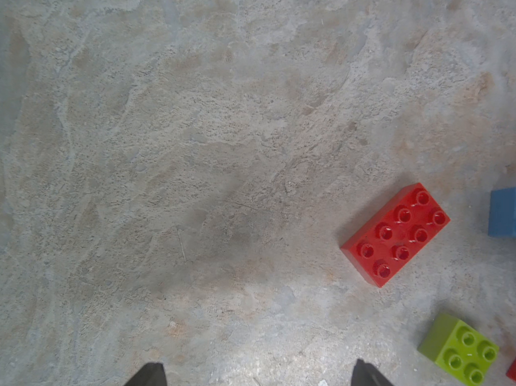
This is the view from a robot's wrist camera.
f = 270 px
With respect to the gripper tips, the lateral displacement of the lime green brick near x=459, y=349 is 12.8 cm to the right.
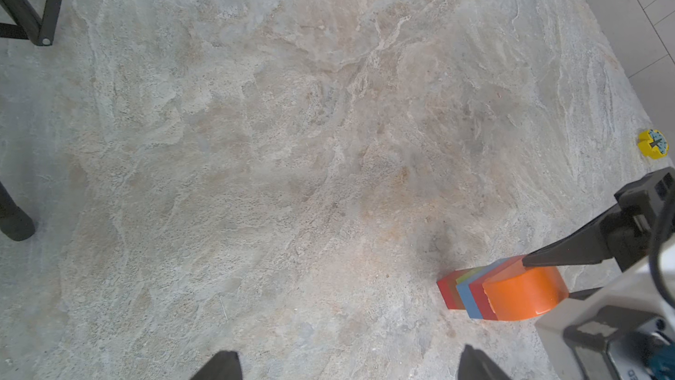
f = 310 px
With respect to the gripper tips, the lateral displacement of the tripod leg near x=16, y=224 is 26.3 cm to the left.
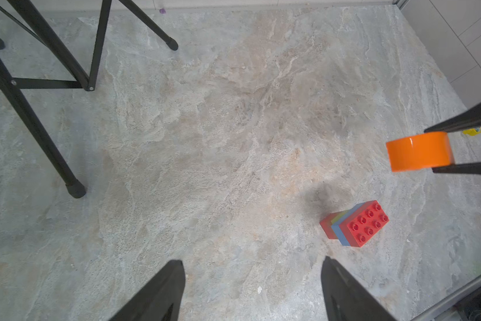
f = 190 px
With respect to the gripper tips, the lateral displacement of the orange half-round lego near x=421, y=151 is 17.3 cm to the right.
